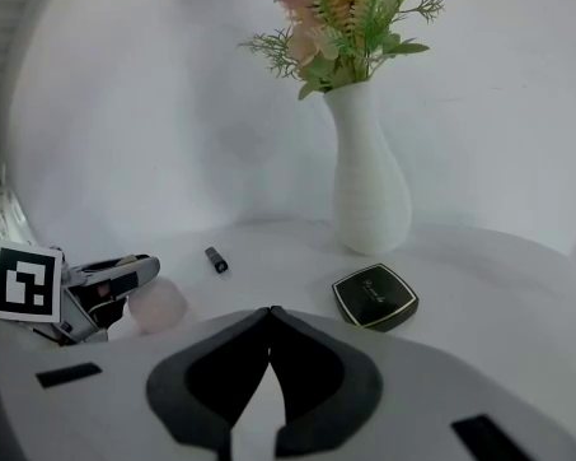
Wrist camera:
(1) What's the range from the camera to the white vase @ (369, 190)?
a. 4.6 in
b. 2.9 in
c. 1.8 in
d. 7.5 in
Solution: d. 7.5 in
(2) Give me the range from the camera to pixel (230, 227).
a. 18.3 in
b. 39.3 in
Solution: a. 18.3 in
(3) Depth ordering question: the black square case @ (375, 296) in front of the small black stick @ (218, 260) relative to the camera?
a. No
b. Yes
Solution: b. Yes
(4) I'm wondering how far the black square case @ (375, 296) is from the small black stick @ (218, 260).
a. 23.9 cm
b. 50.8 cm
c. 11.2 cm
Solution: a. 23.9 cm
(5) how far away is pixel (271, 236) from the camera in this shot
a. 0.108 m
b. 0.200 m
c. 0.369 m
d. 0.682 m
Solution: c. 0.369 m
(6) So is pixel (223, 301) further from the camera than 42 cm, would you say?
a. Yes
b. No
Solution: b. No
